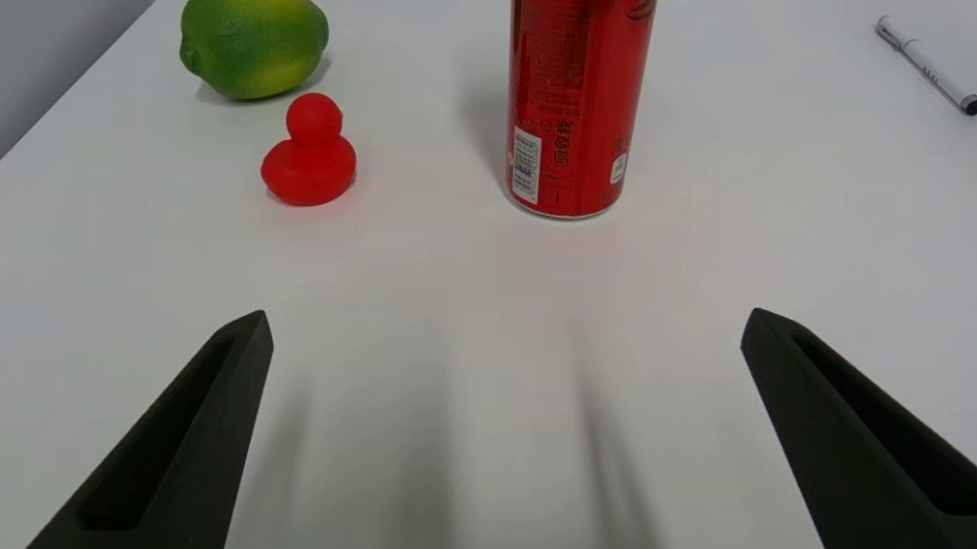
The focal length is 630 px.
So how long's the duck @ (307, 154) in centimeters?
5
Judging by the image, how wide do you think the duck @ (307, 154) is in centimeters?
4
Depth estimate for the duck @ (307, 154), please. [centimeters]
30
